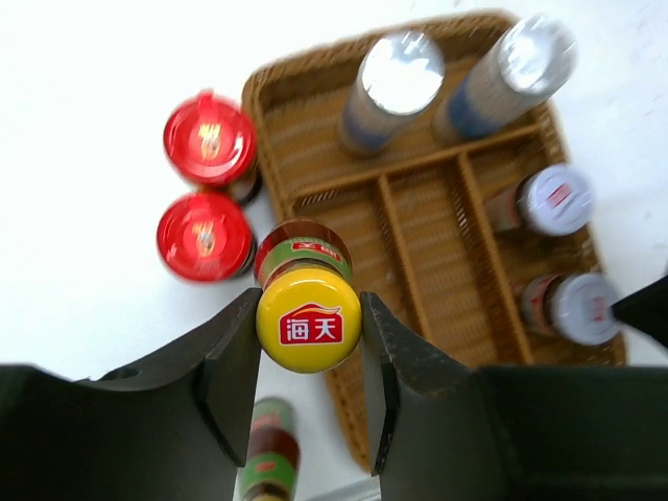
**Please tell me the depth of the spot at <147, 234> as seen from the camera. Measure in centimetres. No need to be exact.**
Estimated at 41 cm.

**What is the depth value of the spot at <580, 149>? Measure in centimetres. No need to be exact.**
About 48 cm.

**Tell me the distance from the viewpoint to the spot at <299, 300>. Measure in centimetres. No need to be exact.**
12 cm, roughly.

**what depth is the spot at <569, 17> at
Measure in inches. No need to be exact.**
19 in from the camera.

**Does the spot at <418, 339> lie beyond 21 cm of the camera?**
no

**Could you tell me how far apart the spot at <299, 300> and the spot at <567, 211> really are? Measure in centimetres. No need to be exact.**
32 cm or so.

